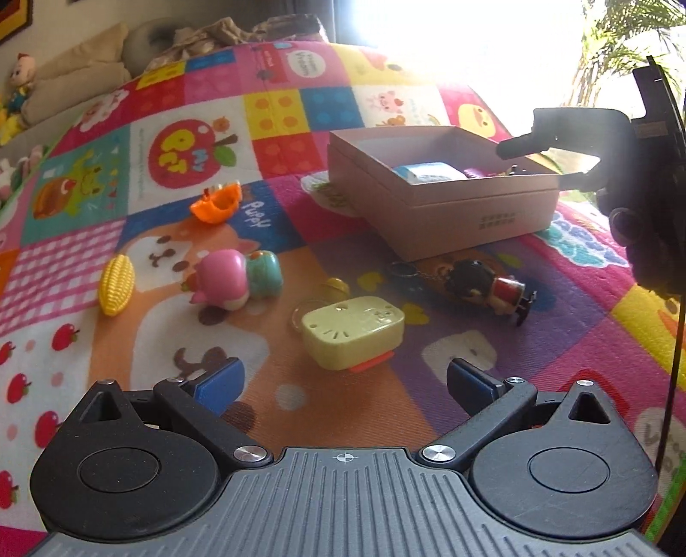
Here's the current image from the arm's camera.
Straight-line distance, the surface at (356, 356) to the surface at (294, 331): 64 mm.
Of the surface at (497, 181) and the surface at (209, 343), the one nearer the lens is the surface at (209, 343).
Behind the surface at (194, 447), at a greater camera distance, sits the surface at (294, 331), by 150 mm.
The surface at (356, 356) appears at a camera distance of 158 mm.
